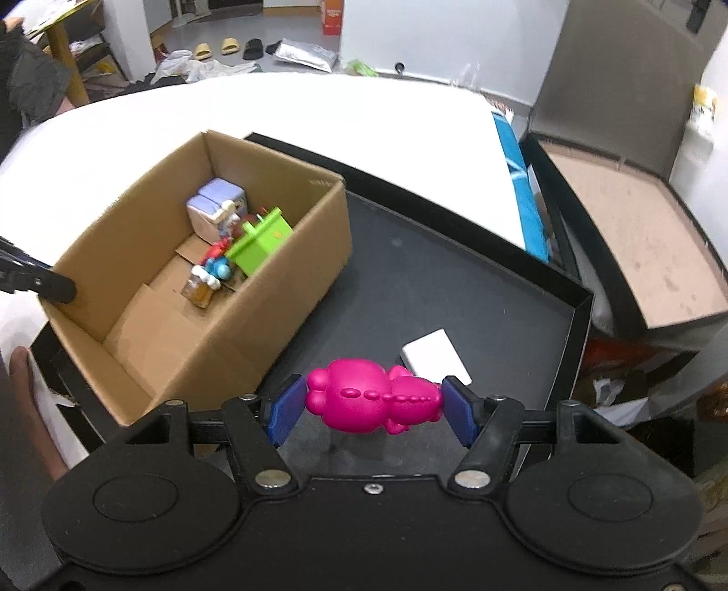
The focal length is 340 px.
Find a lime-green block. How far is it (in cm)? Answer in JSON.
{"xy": [261, 238], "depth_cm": 23.0}
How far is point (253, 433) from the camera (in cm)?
7.4
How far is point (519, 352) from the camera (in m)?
0.283
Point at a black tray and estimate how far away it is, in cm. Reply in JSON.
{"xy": [514, 317], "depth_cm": 29.9}
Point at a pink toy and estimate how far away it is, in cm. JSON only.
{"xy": [355, 397], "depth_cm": 13.5}
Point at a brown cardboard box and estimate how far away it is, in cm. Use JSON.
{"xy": [137, 341], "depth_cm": 25.0}
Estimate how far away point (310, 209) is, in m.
0.260
